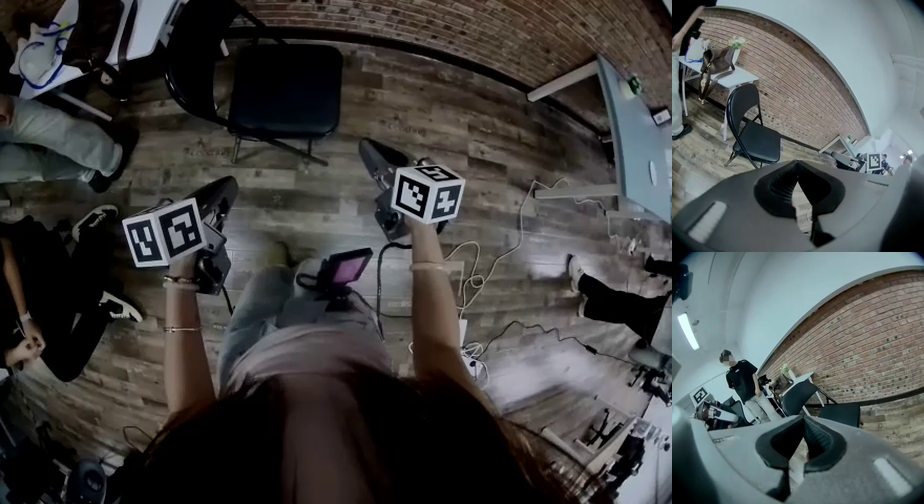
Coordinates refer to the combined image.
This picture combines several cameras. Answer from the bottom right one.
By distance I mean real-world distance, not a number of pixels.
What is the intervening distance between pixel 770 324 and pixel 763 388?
1068 mm

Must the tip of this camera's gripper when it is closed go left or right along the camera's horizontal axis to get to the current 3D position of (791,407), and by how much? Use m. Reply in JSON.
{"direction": "left", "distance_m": 0.053}

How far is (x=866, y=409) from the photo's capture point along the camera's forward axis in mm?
728

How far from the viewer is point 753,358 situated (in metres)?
1.969

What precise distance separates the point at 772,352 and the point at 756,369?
1.550 feet

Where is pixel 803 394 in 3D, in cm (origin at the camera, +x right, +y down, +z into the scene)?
(4.6, 15.4, 66.5)

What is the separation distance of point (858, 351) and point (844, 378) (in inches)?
14.96

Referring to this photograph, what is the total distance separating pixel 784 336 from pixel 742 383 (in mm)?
988

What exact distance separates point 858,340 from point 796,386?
80.4 centimetres

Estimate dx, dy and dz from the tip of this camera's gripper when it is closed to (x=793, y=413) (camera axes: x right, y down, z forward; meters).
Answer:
(-0.041, 0.210, 0.420)

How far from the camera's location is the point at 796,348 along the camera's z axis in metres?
1.129

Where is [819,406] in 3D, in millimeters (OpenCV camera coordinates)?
(415, 562, 1378)

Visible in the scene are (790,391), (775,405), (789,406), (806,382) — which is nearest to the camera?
(789,406)

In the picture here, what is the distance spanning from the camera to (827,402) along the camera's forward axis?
770mm

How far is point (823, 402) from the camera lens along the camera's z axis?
1.279 m

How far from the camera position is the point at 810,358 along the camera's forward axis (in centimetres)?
106.0

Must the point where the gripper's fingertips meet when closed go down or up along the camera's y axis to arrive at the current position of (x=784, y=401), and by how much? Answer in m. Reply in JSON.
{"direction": "down", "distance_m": 0.128}

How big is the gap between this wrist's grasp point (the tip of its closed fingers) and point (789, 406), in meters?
0.479

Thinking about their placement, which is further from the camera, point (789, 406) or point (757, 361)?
point (757, 361)

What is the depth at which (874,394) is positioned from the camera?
67.1cm

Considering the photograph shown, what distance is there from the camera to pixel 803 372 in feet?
4.123

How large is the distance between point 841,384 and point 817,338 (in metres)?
0.702

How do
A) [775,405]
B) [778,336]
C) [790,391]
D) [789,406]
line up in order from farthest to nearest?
1. [775,405]
2. [778,336]
3. [790,391]
4. [789,406]

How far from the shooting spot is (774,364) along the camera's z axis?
5.580ft

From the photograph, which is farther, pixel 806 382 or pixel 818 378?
pixel 818 378

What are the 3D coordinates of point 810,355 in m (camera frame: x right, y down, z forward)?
(0.177, -0.329, 1.029)

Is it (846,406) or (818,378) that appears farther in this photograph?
(818,378)
